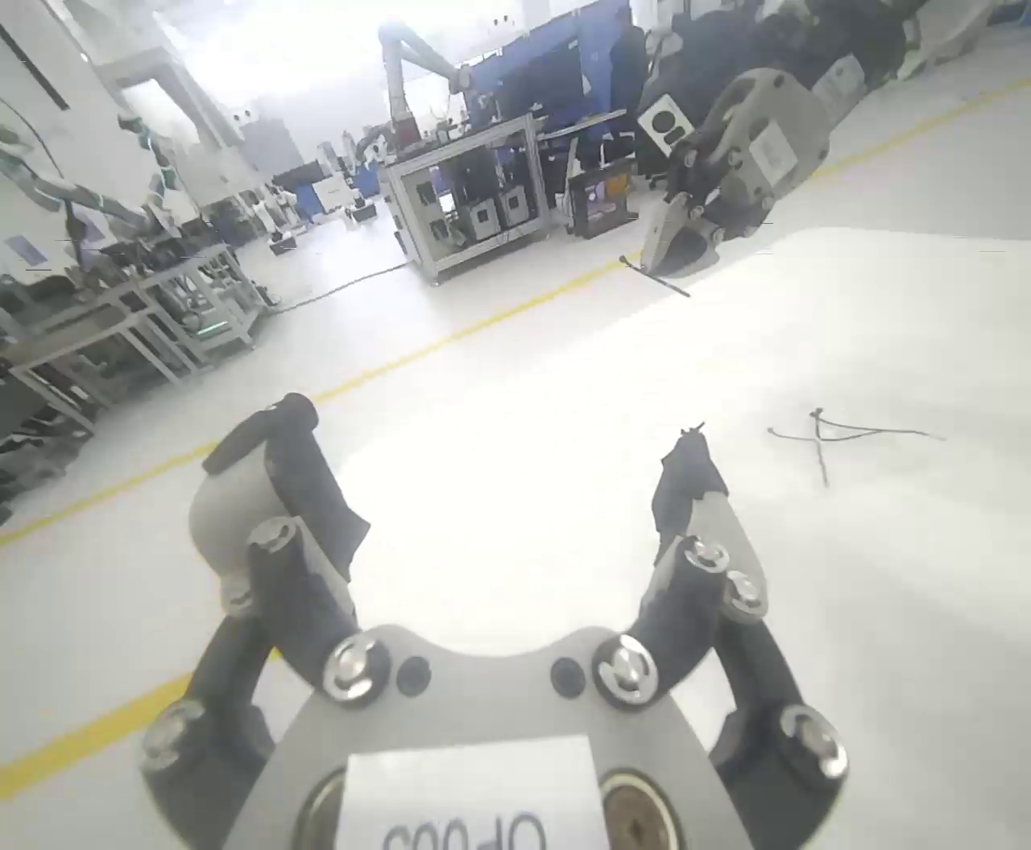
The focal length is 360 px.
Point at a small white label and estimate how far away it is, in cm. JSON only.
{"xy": [513, 795], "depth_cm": 4.6}
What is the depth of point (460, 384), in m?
1.94
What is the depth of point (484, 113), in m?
3.10
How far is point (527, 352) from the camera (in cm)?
196.8
